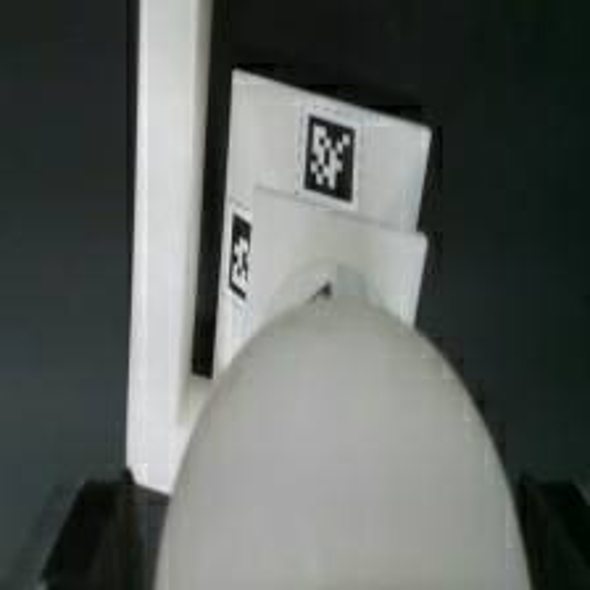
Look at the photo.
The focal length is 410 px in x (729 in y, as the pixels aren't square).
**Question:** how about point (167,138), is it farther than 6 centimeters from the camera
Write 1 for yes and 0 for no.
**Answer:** 1

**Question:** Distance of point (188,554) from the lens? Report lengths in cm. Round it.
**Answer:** 6 centimeters

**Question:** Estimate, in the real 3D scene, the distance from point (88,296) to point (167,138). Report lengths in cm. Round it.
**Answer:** 7 centimeters

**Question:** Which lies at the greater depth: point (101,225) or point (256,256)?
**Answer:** Point (101,225)

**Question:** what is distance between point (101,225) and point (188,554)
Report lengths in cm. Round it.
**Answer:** 15 centimeters

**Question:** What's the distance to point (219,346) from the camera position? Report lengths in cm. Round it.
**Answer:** 19 centimeters

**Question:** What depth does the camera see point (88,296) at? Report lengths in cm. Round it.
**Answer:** 20 centimeters

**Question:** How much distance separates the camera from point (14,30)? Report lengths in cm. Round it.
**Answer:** 17 centimeters

